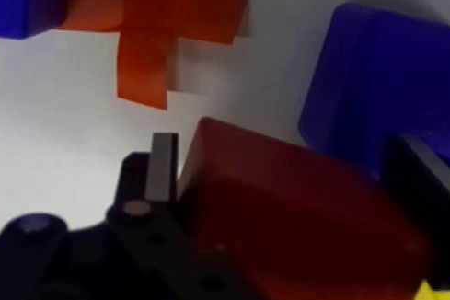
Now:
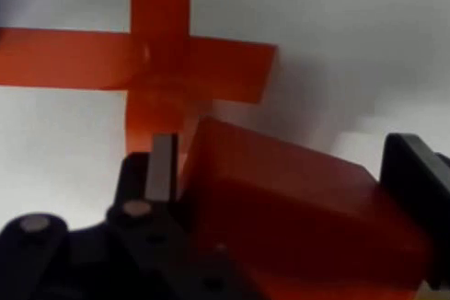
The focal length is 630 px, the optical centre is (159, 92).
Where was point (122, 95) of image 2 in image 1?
[115, 36]
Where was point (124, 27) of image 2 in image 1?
out of view
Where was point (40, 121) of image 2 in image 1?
[44, 58]
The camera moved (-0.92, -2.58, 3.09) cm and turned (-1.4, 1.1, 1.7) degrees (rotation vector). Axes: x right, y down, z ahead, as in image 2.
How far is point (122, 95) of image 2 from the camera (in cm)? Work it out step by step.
Match in image 1: (115, 36)
Lens distortion: small
Without the rotation = (115, 36) rotated by (1.4, -1.1, -1.7) degrees = (101, 22)
Parallax in y = 22 - 95 = -73 px
Pixels from centre = 22 - 92 = -70 px
Depth = (focal length * move down - pixels from centre * move ahead) / parallax = (630 * (-2.58) - (-70) * 3.09) / (-73) = (-1625.4 - (-216.3)) / (-73) = -1409.1 / (-73) = 19.3 cm
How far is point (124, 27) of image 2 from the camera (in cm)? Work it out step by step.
Match in image 1: out of view, so can't triangulate
Estimated depth: about 19.0 cm
